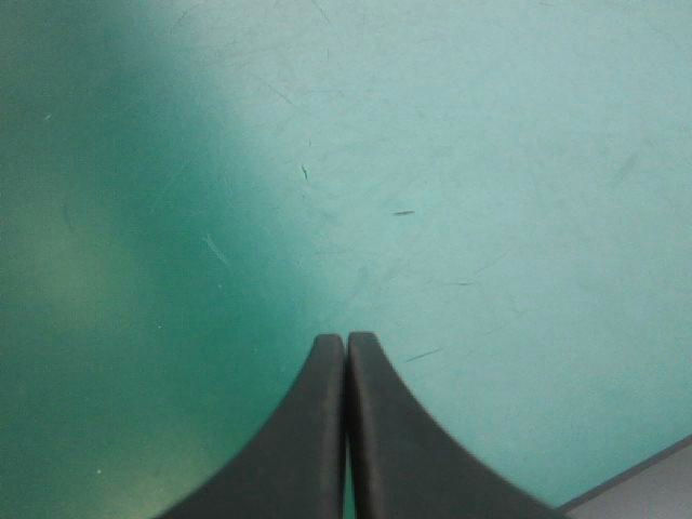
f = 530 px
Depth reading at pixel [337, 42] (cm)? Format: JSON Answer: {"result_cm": 27.9}
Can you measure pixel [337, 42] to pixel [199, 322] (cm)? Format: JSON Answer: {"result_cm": 15.7}
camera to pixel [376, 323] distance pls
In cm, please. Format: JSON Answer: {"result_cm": 22.3}
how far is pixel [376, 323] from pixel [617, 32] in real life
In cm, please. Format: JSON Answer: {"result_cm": 18.4}
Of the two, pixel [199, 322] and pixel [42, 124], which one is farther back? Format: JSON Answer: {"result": "pixel [42, 124]"}
